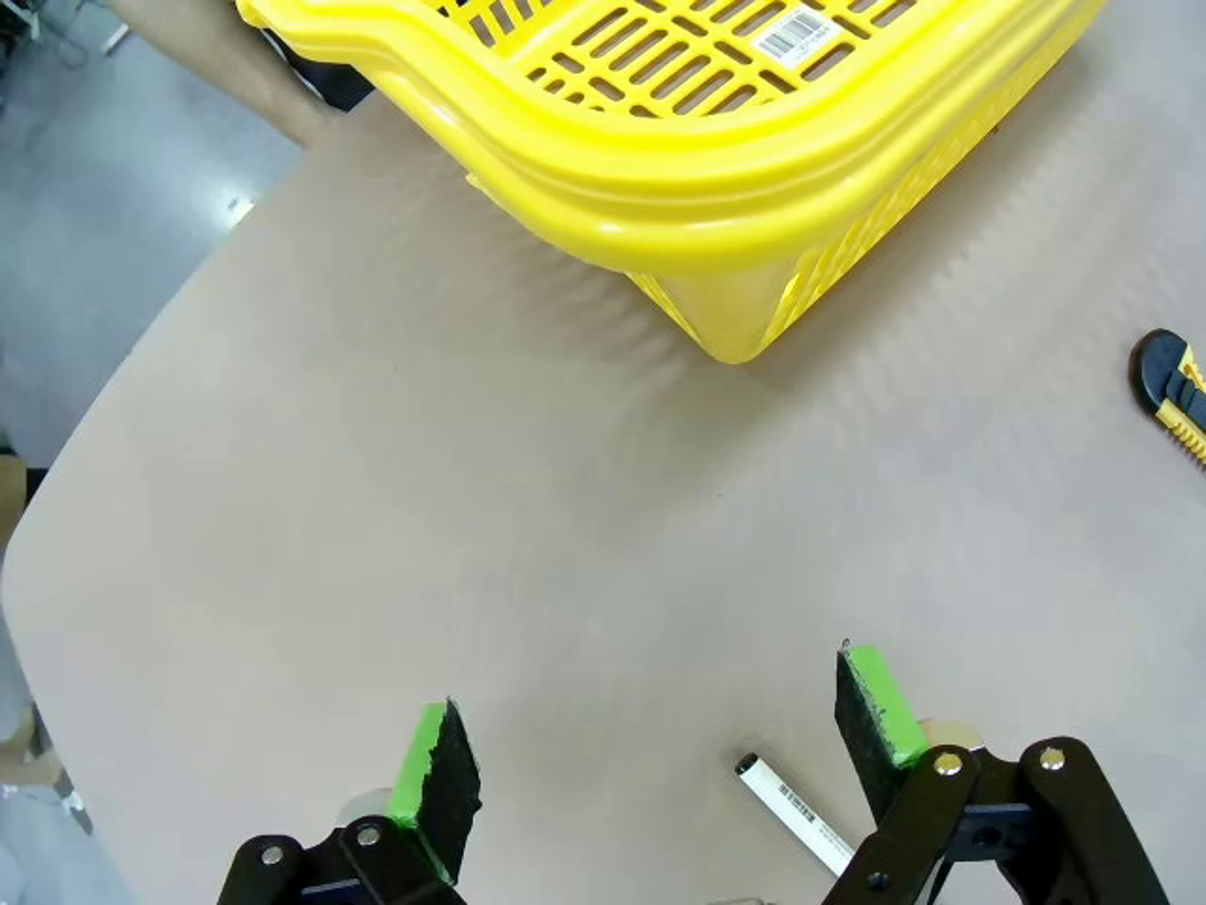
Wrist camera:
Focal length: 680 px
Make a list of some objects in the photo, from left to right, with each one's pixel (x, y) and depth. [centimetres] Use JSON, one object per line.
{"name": "yellow plastic basket", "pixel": [733, 159], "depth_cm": 11.9}
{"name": "white marker", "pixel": [752, 770], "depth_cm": 22.3}
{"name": "yellow black utility knife", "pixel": [1167, 381], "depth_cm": 20.4}

